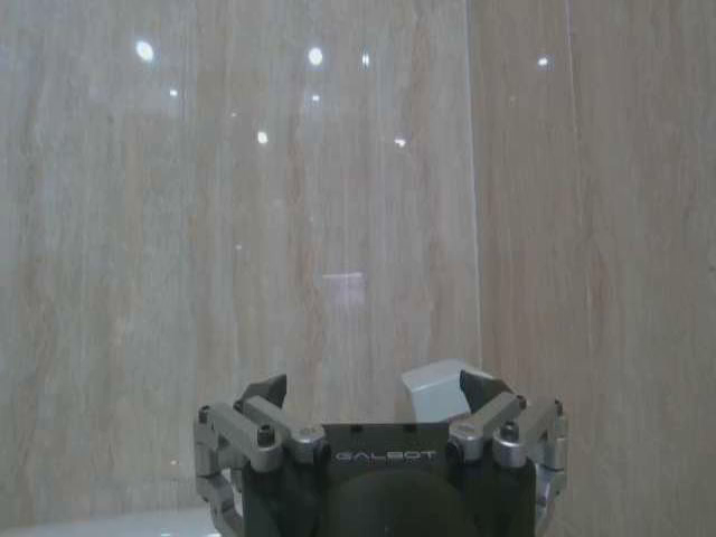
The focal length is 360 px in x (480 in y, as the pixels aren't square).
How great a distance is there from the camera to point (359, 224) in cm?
44.0

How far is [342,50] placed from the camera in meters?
0.475

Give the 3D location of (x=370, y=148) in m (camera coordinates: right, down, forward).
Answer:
(0.009, -0.122, 0.457)

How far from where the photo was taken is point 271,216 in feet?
1.415

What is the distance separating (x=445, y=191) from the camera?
0.456 meters

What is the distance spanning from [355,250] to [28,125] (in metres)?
0.395

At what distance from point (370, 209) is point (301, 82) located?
15.4cm

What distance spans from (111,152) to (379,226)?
324mm

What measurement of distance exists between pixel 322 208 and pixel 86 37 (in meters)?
0.333

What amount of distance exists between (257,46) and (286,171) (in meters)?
0.135

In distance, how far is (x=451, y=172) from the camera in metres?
0.461

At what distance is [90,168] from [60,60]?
4.45 inches

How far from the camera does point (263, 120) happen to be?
45.0 cm

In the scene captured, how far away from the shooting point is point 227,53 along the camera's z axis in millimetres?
459

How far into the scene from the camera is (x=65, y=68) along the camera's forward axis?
1.429 ft

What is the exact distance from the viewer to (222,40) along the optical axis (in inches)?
18.17

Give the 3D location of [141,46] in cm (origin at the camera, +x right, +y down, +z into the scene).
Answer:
(-27.7, -21.7, 45.0)

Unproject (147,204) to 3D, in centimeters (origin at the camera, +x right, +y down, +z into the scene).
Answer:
(-25.1, -6.4, 41.9)
